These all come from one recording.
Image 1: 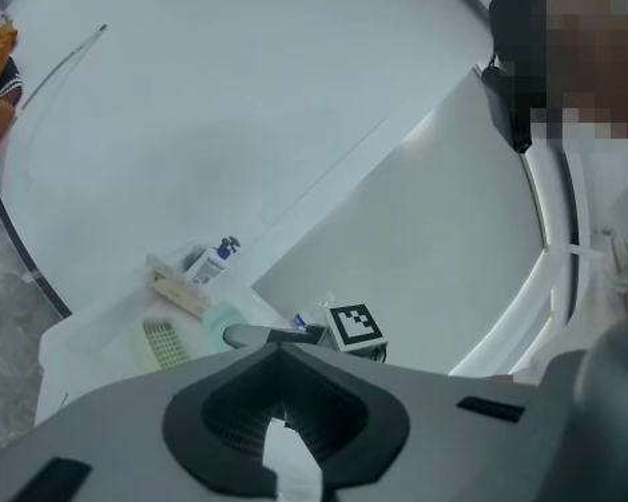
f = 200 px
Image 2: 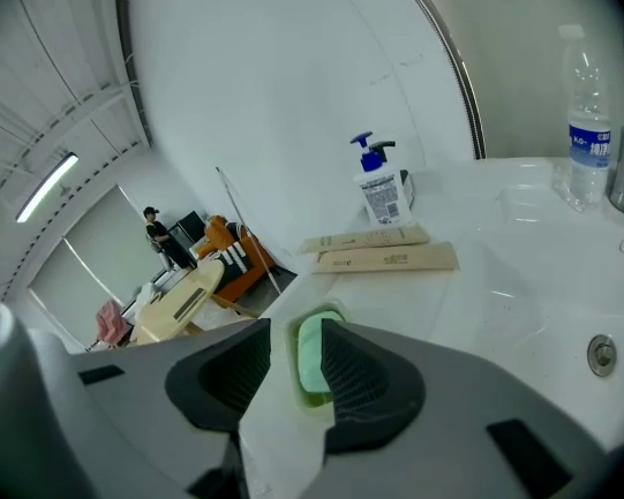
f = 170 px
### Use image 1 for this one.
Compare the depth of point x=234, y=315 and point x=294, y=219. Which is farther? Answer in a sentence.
Given point x=234, y=315 and point x=294, y=219, the farther one from the lens is point x=294, y=219.

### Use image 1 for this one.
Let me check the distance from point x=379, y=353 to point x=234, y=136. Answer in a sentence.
The distance separating point x=379, y=353 and point x=234, y=136 is roughly 55.9 centimeters.

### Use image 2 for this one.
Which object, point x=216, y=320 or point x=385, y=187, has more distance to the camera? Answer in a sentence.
Of point x=216, y=320 and point x=385, y=187, the one sitting further away is point x=216, y=320.

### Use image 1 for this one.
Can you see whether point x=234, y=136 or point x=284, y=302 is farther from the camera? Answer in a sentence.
Between point x=234, y=136 and point x=284, y=302, the more distant from the lens is point x=284, y=302.

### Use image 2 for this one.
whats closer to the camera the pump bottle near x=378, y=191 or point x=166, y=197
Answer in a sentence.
Looking at the pump bottle near x=378, y=191 and point x=166, y=197, what sits nearer the lens is the pump bottle near x=378, y=191.

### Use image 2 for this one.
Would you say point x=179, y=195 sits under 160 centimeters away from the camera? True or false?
False.

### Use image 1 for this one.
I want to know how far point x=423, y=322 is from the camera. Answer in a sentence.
The range from the camera to point x=423, y=322 is 101.0 centimeters.

